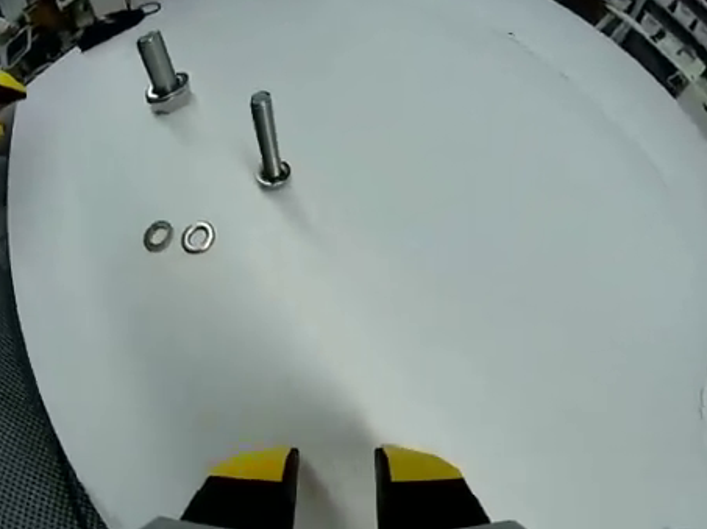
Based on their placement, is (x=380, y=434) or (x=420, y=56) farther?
(x=420, y=56)

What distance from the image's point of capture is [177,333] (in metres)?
0.143

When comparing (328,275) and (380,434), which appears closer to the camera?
(380,434)

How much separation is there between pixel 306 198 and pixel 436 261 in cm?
7.8

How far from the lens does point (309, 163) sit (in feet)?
0.629

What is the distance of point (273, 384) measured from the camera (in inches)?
5.42

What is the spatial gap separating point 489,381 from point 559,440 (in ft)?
0.195

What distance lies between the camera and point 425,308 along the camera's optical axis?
15.9cm

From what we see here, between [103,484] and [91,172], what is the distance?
0.218m

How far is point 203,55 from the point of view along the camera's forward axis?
0.252 meters

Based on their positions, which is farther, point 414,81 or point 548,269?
point 414,81

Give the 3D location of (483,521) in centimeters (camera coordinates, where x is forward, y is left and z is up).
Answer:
(5.7, -3.4, -6.1)

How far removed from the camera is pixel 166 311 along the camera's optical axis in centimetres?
14.7

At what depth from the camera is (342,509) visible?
0.380ft

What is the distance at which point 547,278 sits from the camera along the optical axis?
17.3cm

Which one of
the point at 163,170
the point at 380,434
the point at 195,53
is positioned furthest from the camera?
the point at 195,53

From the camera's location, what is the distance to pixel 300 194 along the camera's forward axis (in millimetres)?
181

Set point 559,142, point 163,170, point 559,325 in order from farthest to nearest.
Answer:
point 559,142 → point 163,170 → point 559,325

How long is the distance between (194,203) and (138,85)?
0.191 metres

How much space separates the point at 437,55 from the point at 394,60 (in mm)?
52

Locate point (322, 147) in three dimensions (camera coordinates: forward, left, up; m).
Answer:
(0.198, 0.018, 0.074)

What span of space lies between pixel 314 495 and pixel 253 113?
0.175 metres

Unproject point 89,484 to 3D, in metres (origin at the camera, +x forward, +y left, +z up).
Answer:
(0.102, 0.140, -0.114)
